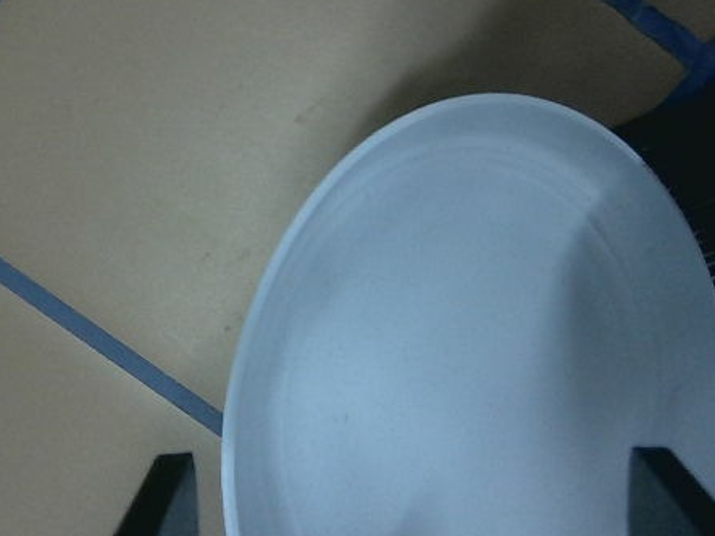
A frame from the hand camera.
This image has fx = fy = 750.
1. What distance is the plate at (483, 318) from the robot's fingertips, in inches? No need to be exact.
Estimated at 5 inches.
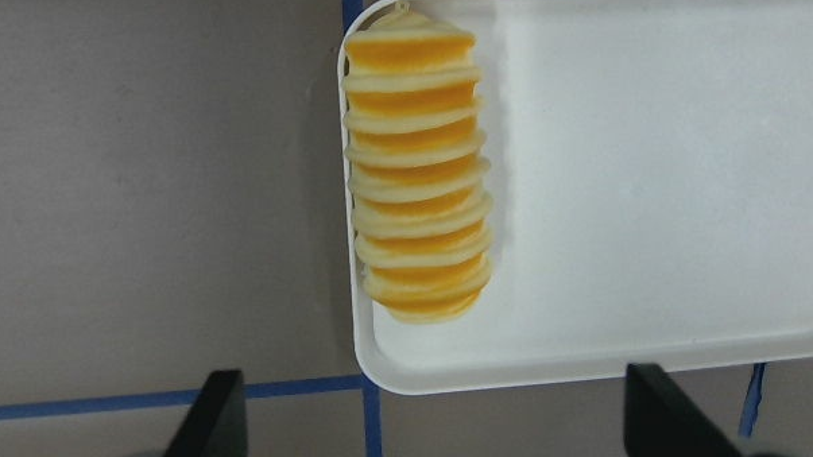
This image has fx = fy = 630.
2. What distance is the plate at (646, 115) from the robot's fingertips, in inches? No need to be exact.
Estimated at 8 inches.
